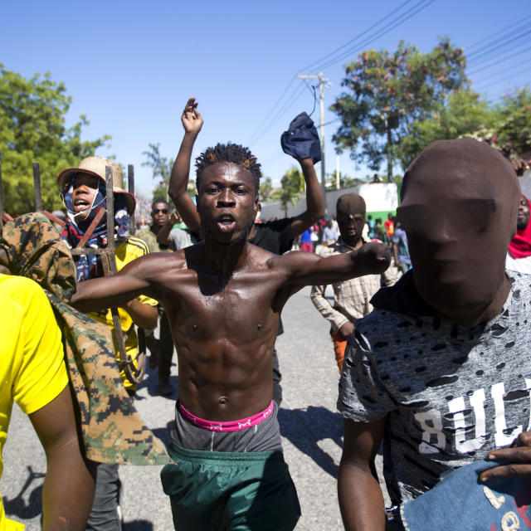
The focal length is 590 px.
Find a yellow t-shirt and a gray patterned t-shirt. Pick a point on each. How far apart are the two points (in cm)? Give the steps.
Yellow t-shirt: pixel (126, 321), depth: about 166.8 cm
Gray patterned t-shirt: pixel (460, 381), depth: about 86.7 cm
Offset in the image plane: about 60.2 cm
Depth offset = 166.8 - 86.7 = 80.1 cm
Total distance = sqrt(offset in the image plane^2 + depth offset^2) = sqrt(60.2^2 + 80.1^2) = 100.2 cm
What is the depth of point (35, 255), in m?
0.98
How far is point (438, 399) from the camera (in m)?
0.87
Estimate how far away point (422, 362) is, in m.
0.87
